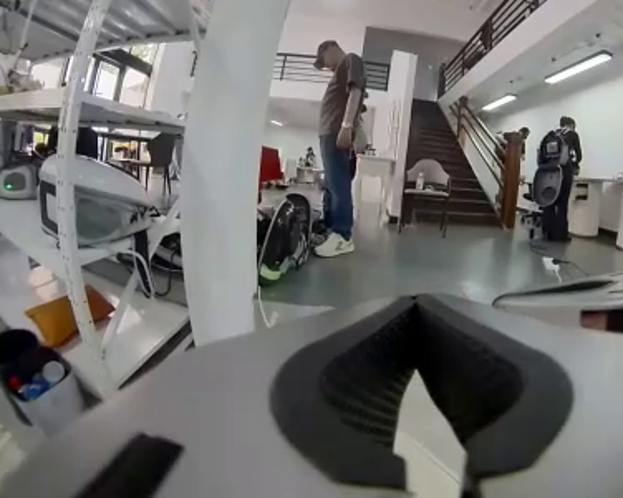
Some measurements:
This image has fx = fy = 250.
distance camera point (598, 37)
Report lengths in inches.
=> 30.0 inches
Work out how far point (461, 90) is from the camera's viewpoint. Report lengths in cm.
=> 325.4 centimeters
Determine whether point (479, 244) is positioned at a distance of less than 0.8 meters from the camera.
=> no
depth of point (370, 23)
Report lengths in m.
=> 4.298 meters
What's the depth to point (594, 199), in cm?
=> 151.5 centimeters
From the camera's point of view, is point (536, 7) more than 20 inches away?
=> yes
